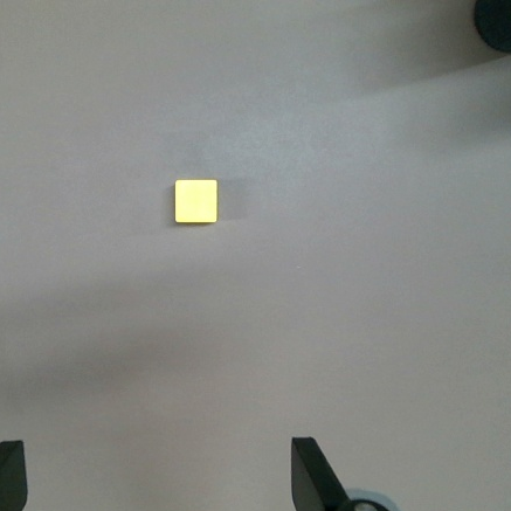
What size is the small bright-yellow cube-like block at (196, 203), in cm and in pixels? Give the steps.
Actual span ≈ 5.2 cm
Opposite edges: (196, 179), (196, 222)
Span in pixels = 222 - 179 = 43 px
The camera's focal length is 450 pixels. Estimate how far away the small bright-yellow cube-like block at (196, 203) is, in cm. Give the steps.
Distance from the camera = focal length · actual span / span in pixels = 450 · 5.2 / 43 = 54.4 cm
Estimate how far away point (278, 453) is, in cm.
63.1
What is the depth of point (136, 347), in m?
0.612
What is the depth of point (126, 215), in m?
0.585
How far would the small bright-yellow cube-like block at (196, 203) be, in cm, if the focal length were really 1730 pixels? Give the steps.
Distance from the camera = focal length · actual span / span in pixels = 1730 · 5.2 / 43 = 209.2 cm
